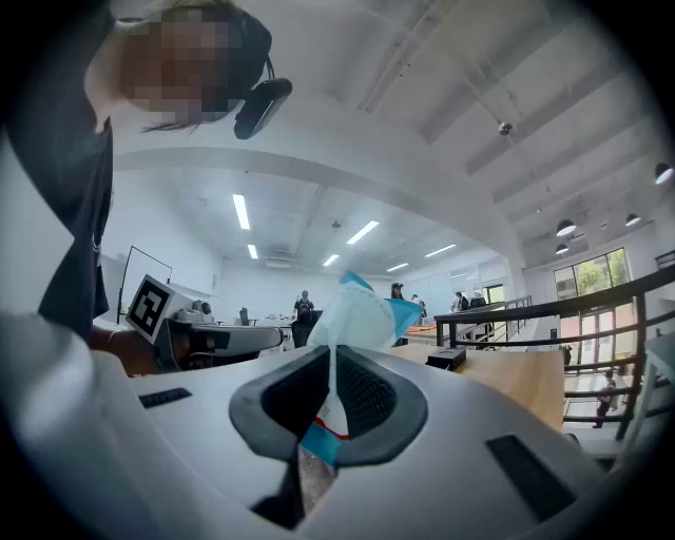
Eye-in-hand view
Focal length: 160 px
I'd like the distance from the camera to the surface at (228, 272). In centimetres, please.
539.8 cm

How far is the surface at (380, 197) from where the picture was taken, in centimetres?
147.2 cm

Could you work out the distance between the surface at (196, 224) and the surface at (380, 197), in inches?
188.4 in

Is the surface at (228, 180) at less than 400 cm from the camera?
yes

